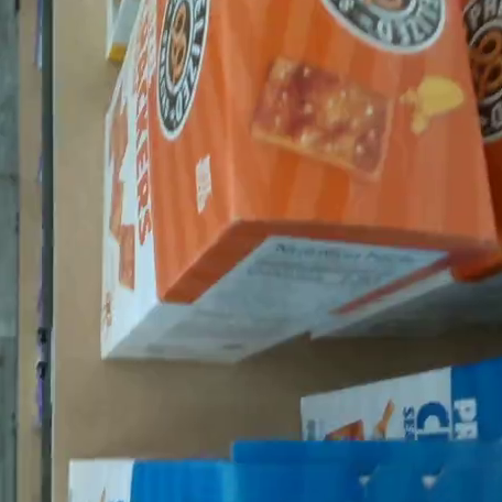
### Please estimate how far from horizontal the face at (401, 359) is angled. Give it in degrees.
0 deg

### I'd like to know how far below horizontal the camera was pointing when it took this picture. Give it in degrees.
63 deg

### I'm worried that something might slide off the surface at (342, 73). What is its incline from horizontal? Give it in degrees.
1 deg

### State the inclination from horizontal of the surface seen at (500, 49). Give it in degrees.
88 deg

